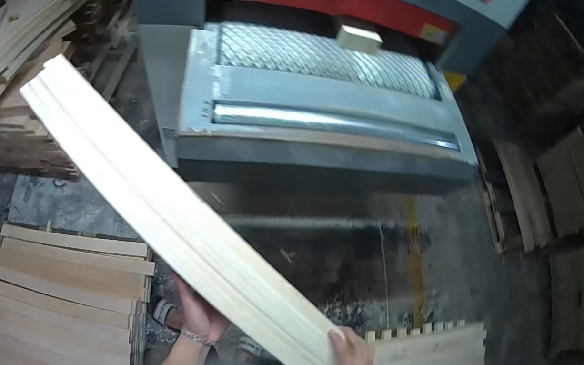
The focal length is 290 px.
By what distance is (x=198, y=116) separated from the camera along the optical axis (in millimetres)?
565

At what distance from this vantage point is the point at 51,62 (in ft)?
1.257

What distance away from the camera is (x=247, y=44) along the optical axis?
675 mm

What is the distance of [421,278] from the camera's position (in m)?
1.613

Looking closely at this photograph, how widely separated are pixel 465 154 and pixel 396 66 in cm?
32.1

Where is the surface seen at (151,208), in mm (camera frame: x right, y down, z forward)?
(-211, 39, 405)

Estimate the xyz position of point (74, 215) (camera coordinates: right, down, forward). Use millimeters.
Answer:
(-1174, 170, 1273)

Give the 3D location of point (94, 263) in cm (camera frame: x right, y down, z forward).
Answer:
(-85.5, 35.6, 104.0)

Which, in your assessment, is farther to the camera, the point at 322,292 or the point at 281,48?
the point at 322,292

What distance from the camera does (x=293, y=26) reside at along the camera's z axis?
2.460 ft

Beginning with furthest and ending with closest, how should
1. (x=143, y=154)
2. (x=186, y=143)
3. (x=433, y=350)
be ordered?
1. (x=433, y=350)
2. (x=186, y=143)
3. (x=143, y=154)

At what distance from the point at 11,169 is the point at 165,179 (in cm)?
173.4

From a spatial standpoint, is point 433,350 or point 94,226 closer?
point 433,350

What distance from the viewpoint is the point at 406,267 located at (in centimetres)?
161.5

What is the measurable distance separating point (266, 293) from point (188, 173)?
3.661 feet

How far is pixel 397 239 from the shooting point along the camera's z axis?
1.687 m

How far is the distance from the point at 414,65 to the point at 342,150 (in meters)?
0.463

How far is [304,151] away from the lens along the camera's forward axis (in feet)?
1.983

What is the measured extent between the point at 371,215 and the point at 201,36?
137.1 centimetres

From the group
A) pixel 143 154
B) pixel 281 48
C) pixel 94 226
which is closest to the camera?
pixel 143 154

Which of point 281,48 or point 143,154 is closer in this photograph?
point 143,154

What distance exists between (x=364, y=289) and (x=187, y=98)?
52.76 inches

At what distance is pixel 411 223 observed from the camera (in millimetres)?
1776
